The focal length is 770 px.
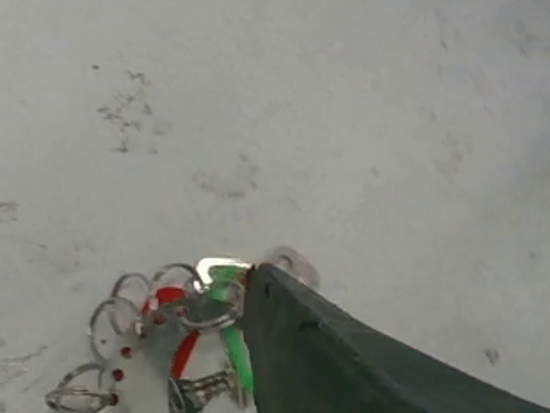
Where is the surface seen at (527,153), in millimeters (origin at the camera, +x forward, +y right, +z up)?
(337, 96, 21)

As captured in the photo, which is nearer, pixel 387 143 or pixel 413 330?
pixel 413 330

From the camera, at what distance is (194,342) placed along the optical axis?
274 millimetres

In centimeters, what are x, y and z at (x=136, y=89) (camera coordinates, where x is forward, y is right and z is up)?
(31.0, -5.6, 4.8)

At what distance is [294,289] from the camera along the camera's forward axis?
0.414 ft

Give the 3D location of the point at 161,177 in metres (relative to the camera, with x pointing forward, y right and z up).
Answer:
(0.297, -0.044, 0.011)

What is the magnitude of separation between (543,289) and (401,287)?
0.172 feet

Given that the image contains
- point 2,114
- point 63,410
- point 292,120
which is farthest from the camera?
point 292,120

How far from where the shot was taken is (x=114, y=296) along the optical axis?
0.275 m

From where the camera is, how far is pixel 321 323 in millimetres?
112

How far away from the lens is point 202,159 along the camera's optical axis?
11.99 inches

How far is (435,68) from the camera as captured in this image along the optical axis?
13.56 inches

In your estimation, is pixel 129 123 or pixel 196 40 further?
pixel 196 40

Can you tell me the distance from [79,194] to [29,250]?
0.029 m

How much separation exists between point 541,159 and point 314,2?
0.363ft

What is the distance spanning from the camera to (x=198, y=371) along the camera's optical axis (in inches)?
10.68

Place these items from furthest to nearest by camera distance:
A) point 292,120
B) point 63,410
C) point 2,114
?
point 292,120
point 2,114
point 63,410

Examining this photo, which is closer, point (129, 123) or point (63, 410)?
point (63, 410)

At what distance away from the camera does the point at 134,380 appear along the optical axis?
26.5 cm

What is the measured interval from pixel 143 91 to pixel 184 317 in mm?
95

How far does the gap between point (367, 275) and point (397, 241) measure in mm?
19

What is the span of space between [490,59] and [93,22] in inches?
6.59

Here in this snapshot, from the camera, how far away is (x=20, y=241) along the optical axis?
0.274m
